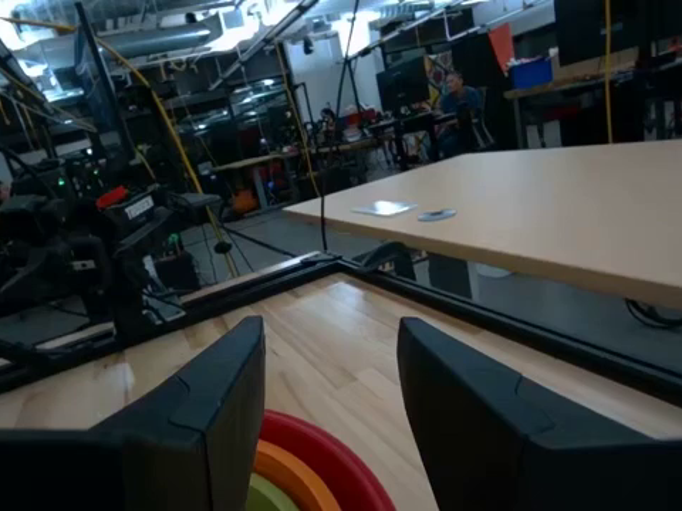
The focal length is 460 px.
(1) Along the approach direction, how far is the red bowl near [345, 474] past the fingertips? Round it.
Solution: Approximately 3 inches.
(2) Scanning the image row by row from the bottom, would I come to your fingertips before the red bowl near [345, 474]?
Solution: No.
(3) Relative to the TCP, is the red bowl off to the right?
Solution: Yes.
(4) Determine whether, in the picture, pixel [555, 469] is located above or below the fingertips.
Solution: Below.
